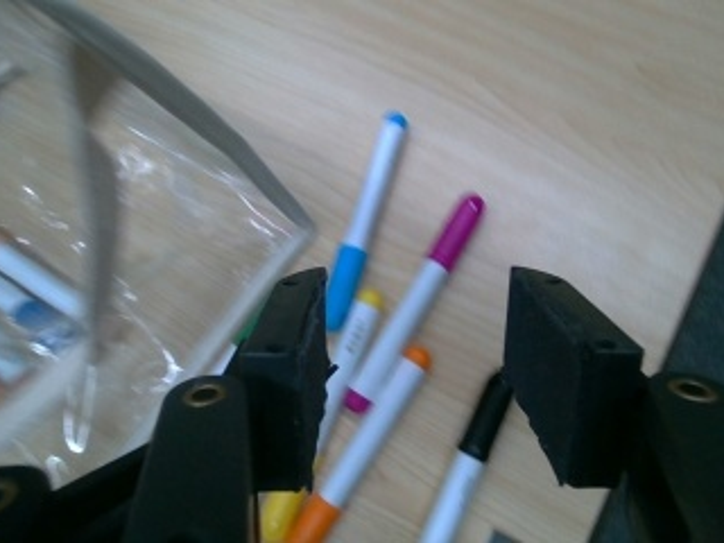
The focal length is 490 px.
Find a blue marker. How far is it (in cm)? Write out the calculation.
Location: (349, 256)
Opposite edges: (329, 329), (396, 110)
Apparent size = √((396 − 329)² + (329 − 110)²) = 229 px
Actual size ≈ 13.6 cm
Distance = focal length × actual size ÷ apparent size = 490 × 13.6 ÷ 229 = 29.1 cm
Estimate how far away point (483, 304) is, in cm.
27.5
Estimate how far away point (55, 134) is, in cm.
31.9
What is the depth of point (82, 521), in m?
0.06
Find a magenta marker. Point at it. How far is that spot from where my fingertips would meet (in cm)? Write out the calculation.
Where the fingertips would meet: at (413, 300), depth ≈ 11.2 cm
Magenta marker: at (417, 302), depth ≈ 26.9 cm
Forward = object depth − fingertip depth = 26.9 − 11.2 = 15.7 cm
Right of the fingertips ≈ 1.5 cm
Down from the fingertips ≈ 1.0 cm
Straight-line distance = √(forward² + right² + down²) = √(15.7² + 1.5² + 1.0²) = 15.8 cm
